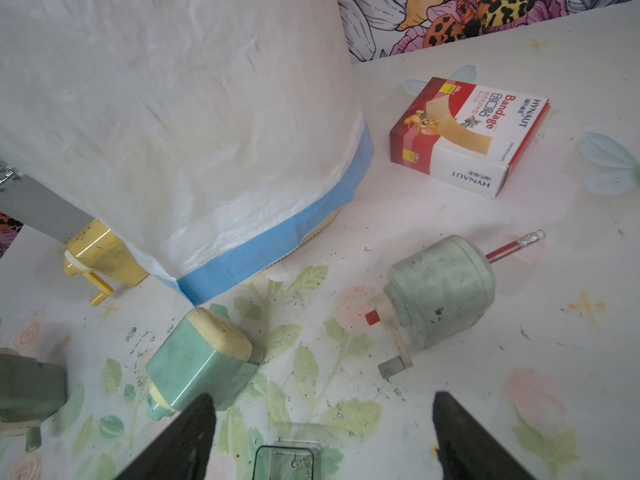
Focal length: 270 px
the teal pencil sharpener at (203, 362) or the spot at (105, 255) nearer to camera The nearer one is the teal pencil sharpener at (203, 362).
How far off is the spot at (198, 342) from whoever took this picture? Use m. The camera is 0.215 m from the spot at (198, 342).
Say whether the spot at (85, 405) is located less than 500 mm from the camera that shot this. yes
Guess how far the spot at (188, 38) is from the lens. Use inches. About 4.7 in from the camera.
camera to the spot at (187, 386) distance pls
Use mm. I'd estimate 204 mm.
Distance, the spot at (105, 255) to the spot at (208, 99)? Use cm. Looks like 29.1 cm.
